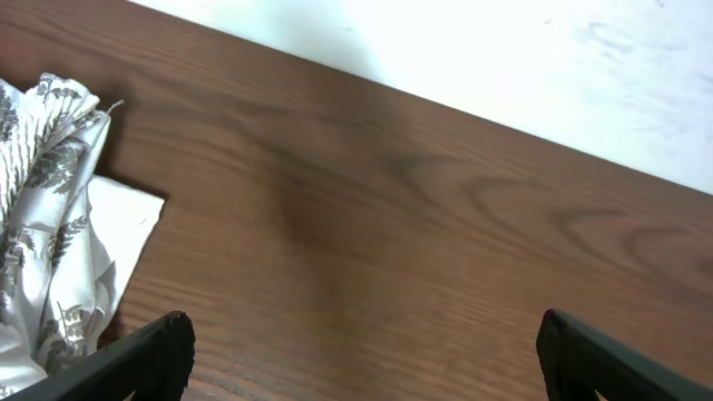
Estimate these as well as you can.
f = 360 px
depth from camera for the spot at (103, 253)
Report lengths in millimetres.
303 millimetres.
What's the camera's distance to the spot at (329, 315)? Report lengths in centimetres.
33.0 centimetres.
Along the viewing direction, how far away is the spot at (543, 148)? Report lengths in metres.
0.450 metres.
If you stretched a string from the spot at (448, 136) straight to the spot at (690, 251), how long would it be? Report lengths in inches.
13.2 inches.
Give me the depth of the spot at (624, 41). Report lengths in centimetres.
31.6 centimetres.
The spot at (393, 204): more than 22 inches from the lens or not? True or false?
False.
